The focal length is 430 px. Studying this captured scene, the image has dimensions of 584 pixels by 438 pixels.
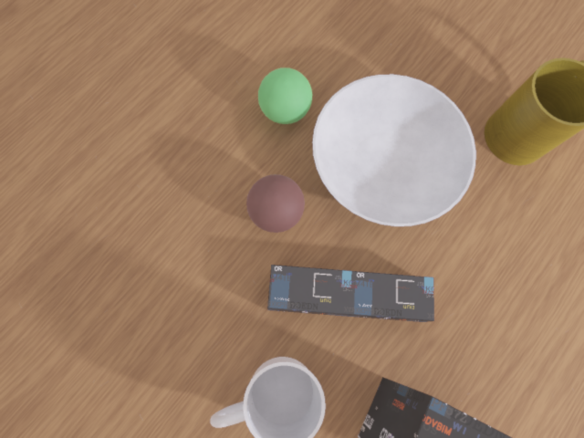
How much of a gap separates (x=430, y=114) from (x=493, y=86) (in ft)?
0.39

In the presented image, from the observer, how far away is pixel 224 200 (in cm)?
53.1

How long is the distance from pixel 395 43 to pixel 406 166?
184mm

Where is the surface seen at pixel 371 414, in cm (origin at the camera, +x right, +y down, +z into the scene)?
(8.4, 20.6, 45.6)

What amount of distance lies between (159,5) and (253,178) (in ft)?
0.94

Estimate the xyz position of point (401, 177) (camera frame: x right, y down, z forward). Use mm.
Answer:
(137, -52, 544)

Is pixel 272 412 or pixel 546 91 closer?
pixel 272 412

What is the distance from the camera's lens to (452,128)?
534 millimetres

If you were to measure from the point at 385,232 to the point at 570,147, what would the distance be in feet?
0.91

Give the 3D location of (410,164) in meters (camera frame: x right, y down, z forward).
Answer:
(0.150, -0.069, 0.549)

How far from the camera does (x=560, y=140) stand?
0.49 meters

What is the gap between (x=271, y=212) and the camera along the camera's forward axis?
18.35 inches

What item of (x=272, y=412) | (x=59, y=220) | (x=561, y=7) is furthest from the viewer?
(x=561, y=7)

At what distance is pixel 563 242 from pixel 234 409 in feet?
1.43

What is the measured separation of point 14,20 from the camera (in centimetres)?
58.5

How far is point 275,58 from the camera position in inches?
23.05

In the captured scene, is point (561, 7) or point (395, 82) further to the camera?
point (561, 7)

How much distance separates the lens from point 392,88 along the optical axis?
0.54 meters

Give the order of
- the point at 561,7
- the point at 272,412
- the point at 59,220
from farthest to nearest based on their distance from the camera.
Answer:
the point at 561,7 > the point at 59,220 > the point at 272,412

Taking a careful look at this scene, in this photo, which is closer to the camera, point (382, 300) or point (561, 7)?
point (382, 300)

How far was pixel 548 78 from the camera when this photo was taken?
19.95 inches

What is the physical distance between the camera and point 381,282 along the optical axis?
1.558 ft

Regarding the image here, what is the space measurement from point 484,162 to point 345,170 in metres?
0.18
